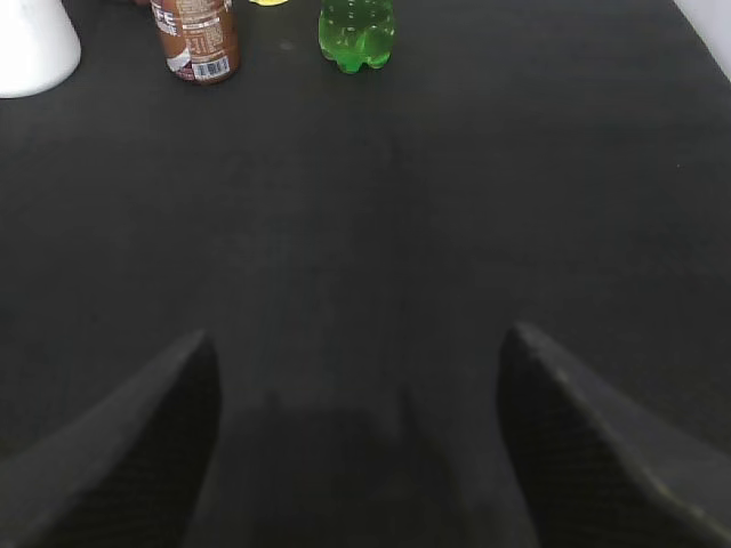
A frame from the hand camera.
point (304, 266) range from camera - 32.0 cm
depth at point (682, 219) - 33.7 cm
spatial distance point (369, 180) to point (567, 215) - 12.2 cm
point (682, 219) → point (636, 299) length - 6.8 cm
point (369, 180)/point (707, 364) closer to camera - Point (707, 364)
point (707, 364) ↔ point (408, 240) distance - 16.8 cm
